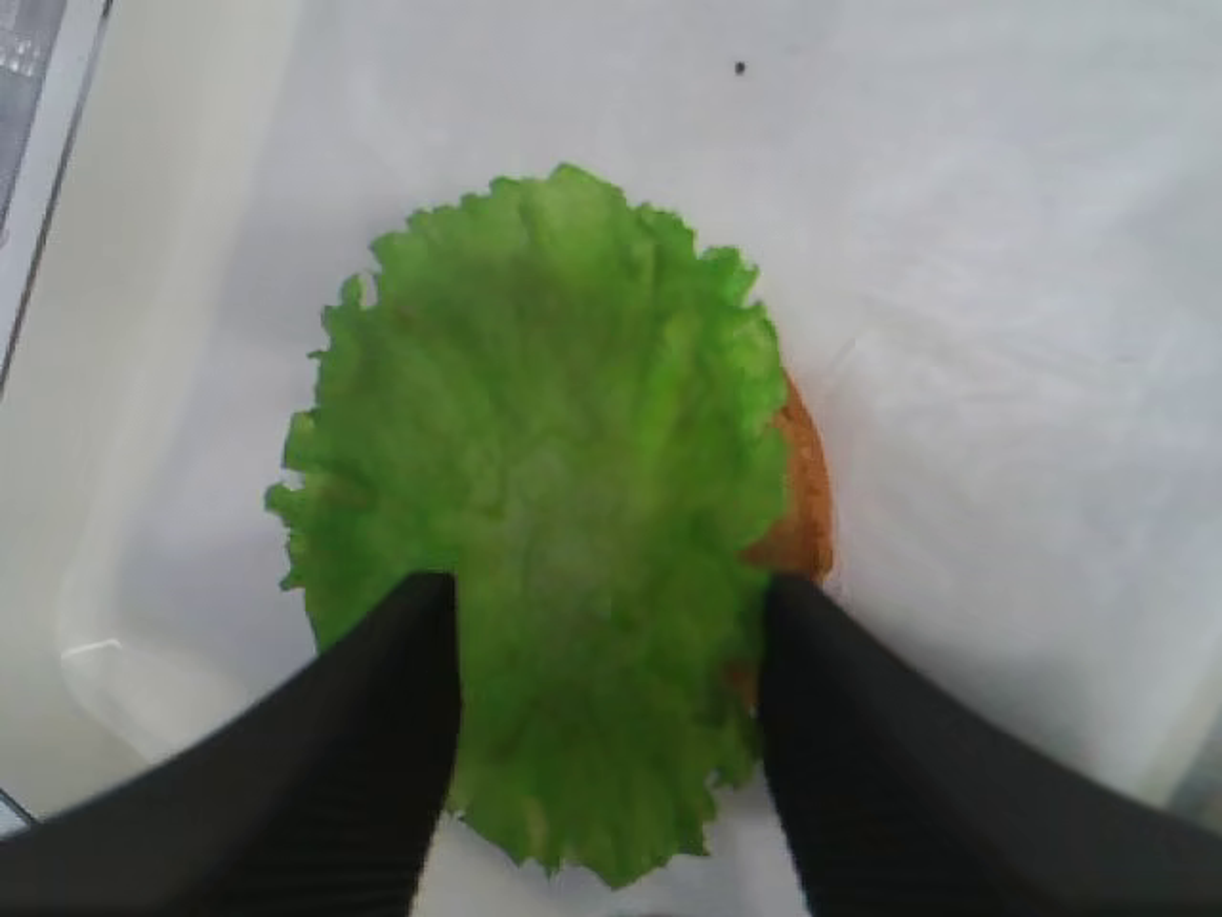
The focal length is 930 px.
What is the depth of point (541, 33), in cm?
17.8
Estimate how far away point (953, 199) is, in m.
0.151
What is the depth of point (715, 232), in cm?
16.6
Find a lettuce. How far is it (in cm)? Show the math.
Location: (543, 516)
Edges: (483, 837), (572, 166)
Size in pixels = √((572 - 483)² + (837 - 166)²) = 677 px
Real size ≈ 11.2 cm
Depth = focal length × real size / size in pixels = 930 × 11.2 / 677 = 15.4 cm
